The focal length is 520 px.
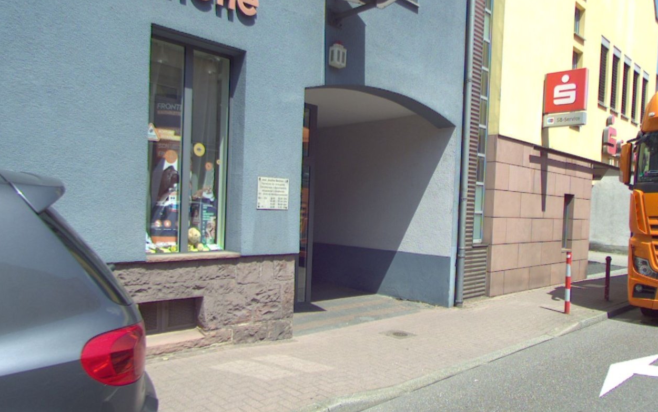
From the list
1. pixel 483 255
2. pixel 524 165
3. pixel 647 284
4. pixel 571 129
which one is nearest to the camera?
pixel 647 284

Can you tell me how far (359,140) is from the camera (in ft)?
33.5

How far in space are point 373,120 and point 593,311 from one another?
5.02m

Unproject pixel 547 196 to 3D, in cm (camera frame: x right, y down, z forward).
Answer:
(481, -20, 1145)

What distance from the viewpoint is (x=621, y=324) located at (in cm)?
802

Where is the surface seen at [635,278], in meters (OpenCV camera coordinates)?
(5.03, 1.15, 8.44)

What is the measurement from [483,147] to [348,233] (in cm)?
304

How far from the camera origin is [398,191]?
9.51 m

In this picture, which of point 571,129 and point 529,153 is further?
point 571,129

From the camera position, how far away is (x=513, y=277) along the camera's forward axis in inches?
406

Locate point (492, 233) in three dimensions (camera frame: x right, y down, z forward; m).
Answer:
(3.08, 0.49, 9.76)

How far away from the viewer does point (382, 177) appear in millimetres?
9761

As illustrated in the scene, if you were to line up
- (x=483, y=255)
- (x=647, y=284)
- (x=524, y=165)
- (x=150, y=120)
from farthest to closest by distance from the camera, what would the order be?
(x=524, y=165)
(x=483, y=255)
(x=647, y=284)
(x=150, y=120)

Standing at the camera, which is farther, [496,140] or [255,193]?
[496,140]

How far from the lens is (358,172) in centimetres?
1021

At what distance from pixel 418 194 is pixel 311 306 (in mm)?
2738

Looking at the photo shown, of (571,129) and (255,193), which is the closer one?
(255,193)

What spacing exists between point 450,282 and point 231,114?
4.75 metres

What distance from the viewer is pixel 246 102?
5.65m

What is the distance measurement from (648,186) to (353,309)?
16.9ft

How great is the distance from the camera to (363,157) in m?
10.1

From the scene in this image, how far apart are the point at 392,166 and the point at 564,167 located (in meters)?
4.88

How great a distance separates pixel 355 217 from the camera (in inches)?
403
